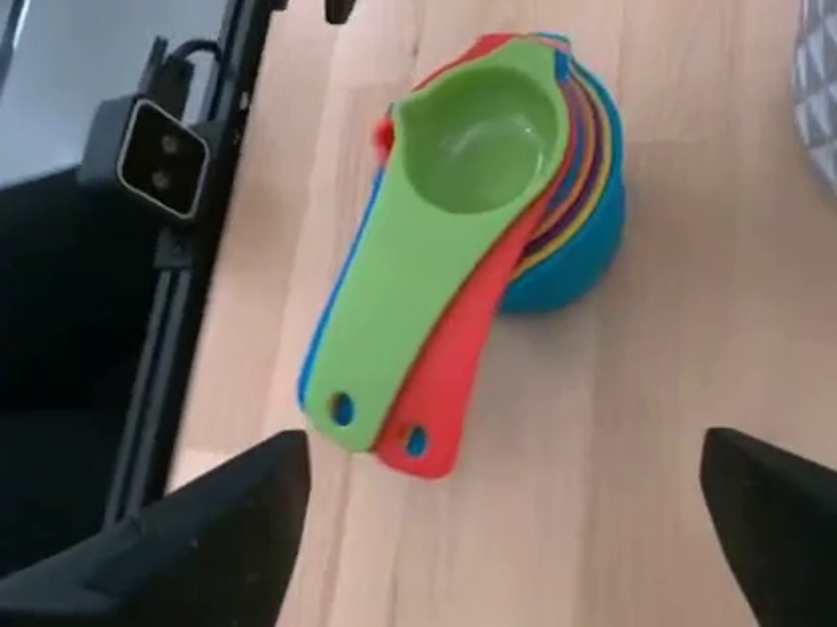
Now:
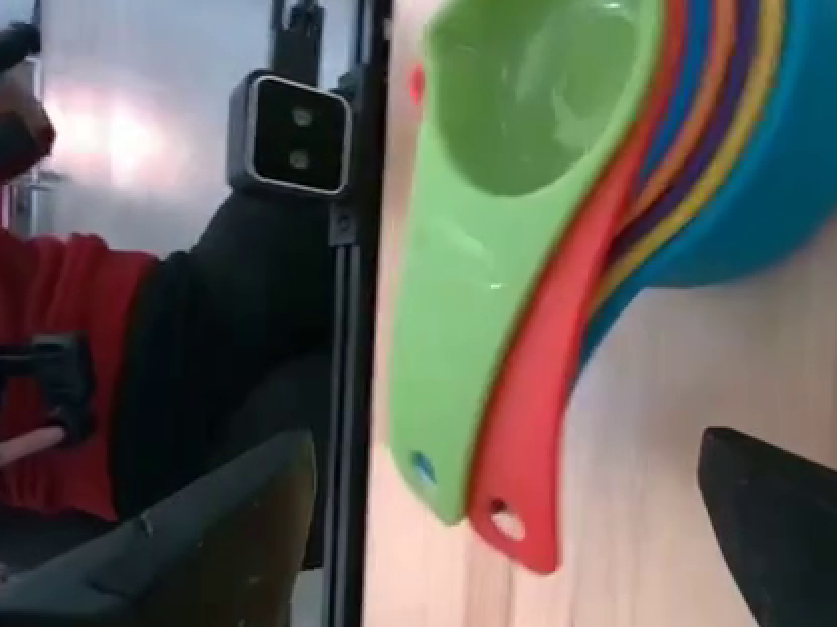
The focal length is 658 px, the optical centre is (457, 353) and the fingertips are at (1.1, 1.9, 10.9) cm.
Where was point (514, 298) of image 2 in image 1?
[459, 275]
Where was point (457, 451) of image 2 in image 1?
[389, 387]
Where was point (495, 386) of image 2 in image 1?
[429, 337]
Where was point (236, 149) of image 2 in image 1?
[104, 154]
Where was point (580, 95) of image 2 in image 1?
[495, 171]
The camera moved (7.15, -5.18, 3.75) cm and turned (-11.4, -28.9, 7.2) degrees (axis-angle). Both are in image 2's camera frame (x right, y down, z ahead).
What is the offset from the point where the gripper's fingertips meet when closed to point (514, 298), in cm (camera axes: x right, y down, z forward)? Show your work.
Same point in image 1: (459, 275)
Lens distortion: small
With the camera's turn undone = (459, 275) rotated by (11.4, 28.9, -7.2) degrees = (810, 89)
Disparity in x = 810 - 514 = 296 px
Pixels from centre = 810 - 457 = 353 px
Depth = (focal length · move right - pixels from centre · move ahead) / disparity = (658 · 7.15 - 353 · 3.75) / 296 = (4704.7 - 1323.75) / 296 = 3380.95 / 296 = 11.4 cm
Right of the camera = (x - centre x) · depth / focal length = (514 - 457) · 11.4 / 658 = 1.0 cm
Down from the camera = (y - centre y) · depth / focal length = (298 - 353) · 11.4 / 658 = -1.0 cm
From the fingertips = (right, down, depth) - fingertips = (1.0, -1.0, 11.4) - (1.1, 1.9, 10.9) = (-0.1, -2.9, 0.5) cm
Between the fingers? no
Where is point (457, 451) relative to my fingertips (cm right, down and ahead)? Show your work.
Same point in image 1: (389, 387)
Lens distortion: small
With the camera's turn undone = (389, 387) rotated by (11.4, 28.9, -7.2) degrees = (734, 236)
Disparity in x = 734 - 457 = 277 px
Pixels from centre = 734 - 457 = 277 px
Depth = (focal length · move right - pixels from centre · move ahead) / disparity = (658 · 7.15 - 277 · 3.75) / 277 = (4704.7 - 1038.75) / 277 = 3665.95 / 277 = 13.2 cm
Right of the camera = (x - centre x) · depth / focal length = (457 - 457) · 13.2 / 658 = 0.0 cm
Down from the camera = (y - centre y) · depth / focal length = (451 - 353) · 13.2 / 658 = 2.0 cm
From the fingertips = (right, down, depth) - fingertips = (0.0, 2.0, 13.2) - (1.1, 1.9, 10.9) = (-1.1, 0.1, 2.3) cm
Between the fingers? no
